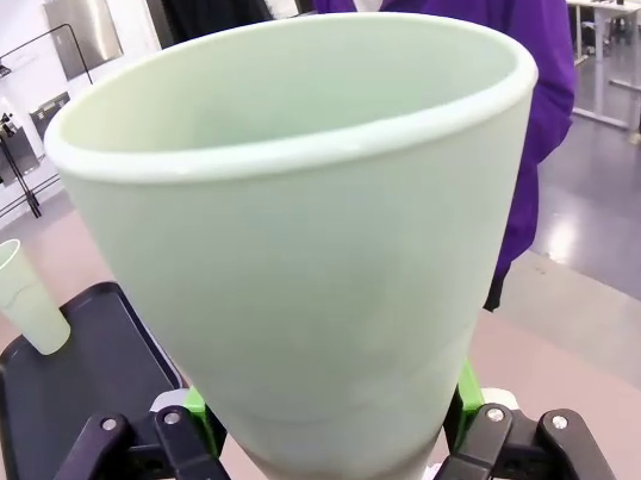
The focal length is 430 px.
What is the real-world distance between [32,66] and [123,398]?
3959mm

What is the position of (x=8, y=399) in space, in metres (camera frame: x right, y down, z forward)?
(-0.441, 0.226, 0.469)

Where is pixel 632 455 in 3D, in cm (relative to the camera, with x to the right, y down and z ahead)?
(25.4, 17.9, 25.7)

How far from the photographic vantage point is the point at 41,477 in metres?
0.362

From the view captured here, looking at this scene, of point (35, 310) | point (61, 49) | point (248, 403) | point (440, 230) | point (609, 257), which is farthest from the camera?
point (61, 49)

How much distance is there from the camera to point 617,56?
330.7 cm

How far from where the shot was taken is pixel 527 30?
44.8cm

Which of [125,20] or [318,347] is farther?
[125,20]

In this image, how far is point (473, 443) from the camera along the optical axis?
0.281ft

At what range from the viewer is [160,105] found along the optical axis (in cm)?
9.3

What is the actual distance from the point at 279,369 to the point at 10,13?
171.05 inches

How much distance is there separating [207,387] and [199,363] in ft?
0.034

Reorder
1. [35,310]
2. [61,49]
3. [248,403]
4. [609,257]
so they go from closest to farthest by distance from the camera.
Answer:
[248,403] → [35,310] → [609,257] → [61,49]

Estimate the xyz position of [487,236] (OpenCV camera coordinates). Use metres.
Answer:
(0.026, -0.001, 0.063)

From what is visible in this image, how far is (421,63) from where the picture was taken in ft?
0.298

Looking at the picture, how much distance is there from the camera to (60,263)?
2.441ft

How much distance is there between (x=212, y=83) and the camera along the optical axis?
10.2cm

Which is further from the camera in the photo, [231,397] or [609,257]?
[609,257]

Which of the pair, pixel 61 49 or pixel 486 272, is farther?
pixel 61 49

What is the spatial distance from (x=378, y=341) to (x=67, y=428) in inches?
20.21

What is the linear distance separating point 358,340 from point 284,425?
0.032m

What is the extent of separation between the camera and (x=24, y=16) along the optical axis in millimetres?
2850

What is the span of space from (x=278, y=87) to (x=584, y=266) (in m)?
1.901
